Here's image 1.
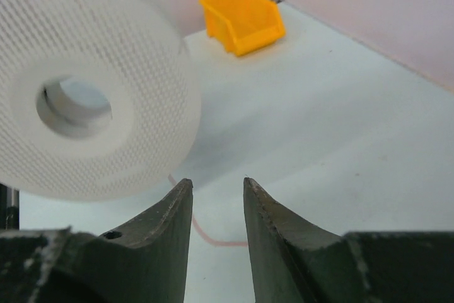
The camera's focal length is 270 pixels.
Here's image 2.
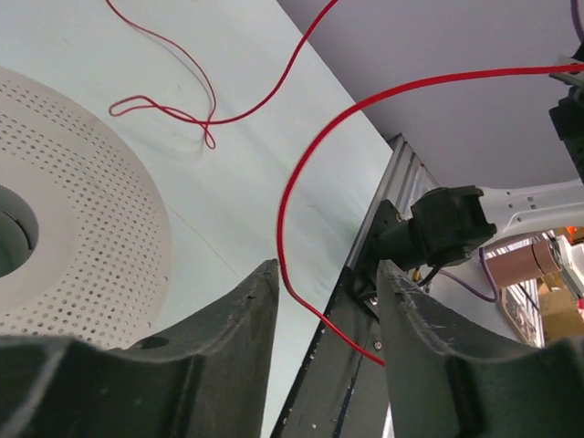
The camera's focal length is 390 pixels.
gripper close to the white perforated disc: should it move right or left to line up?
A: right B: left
B
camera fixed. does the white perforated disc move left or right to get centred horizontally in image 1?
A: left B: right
B
